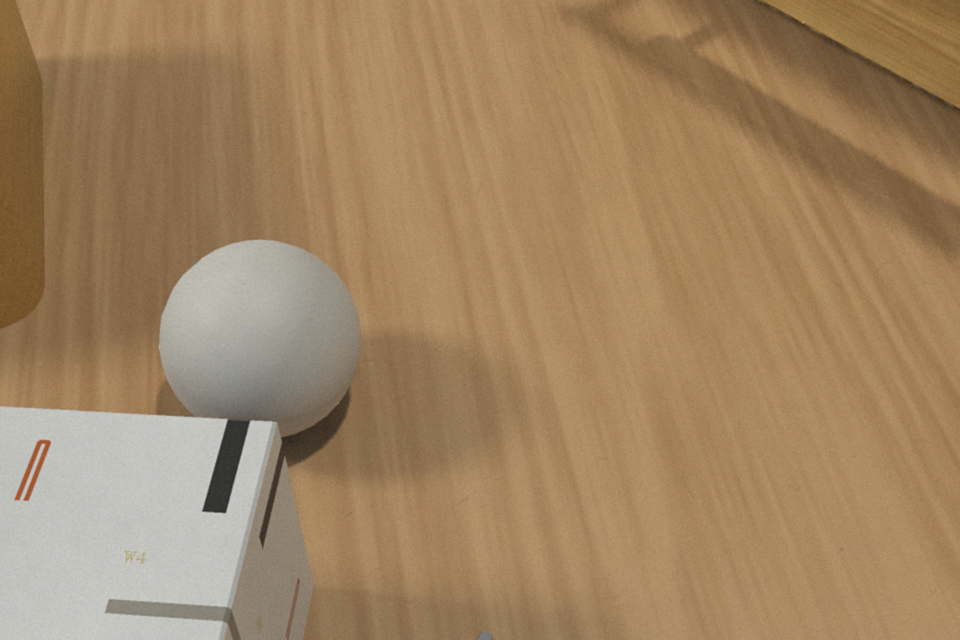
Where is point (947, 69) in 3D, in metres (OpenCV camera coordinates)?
(0.154, -0.082, 0.427)

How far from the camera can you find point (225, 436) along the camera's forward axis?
274mm

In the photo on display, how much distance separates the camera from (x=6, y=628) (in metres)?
0.245

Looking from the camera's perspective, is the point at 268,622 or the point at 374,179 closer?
the point at 268,622

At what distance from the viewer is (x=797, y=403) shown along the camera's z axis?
36.3 cm

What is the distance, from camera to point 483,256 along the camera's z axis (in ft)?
1.329

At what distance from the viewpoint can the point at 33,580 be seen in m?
0.252

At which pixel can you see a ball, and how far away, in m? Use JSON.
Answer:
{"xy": [260, 336], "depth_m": 0.321}

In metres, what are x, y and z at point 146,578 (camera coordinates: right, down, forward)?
(-0.064, 0.050, 0.251)

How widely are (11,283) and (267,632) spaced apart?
0.159 meters

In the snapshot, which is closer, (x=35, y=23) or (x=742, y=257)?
(x=742, y=257)

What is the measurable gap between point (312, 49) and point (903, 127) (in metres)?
0.212

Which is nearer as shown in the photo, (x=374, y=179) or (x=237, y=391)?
(x=237, y=391)

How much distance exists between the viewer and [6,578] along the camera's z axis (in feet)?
0.827

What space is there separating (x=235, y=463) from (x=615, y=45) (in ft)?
0.870

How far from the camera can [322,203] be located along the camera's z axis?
16.66 inches

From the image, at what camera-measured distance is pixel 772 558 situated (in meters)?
0.329

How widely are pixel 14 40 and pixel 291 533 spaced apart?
0.223 metres
